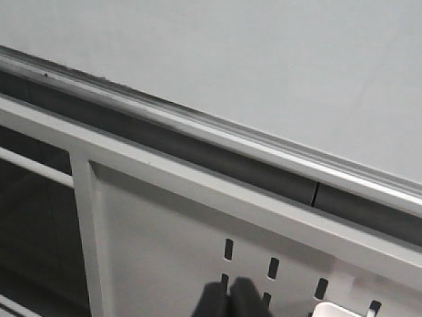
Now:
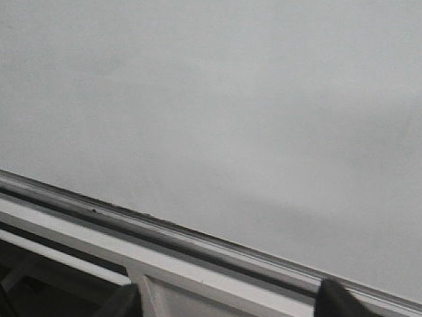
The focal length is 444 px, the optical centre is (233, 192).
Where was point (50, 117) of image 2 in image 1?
out of view
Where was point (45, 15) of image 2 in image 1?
out of view
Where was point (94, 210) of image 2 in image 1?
[45, 75]
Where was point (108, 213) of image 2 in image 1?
[61, 78]
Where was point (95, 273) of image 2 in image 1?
[35, 168]
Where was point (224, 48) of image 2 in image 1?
out of view
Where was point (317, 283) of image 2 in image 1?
[266, 150]
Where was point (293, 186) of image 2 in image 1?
[257, 24]
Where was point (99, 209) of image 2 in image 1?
[52, 73]
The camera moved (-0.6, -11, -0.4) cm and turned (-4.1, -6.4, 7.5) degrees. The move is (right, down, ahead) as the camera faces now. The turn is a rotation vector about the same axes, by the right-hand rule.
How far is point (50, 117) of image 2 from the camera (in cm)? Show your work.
Same point in image 1: out of view, so can't triangulate
Depth by eye ≈ 30.3 cm
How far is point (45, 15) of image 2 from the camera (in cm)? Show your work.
Same point in image 1: out of view, so can't triangulate
Depth by eye ≈ 24.6 cm
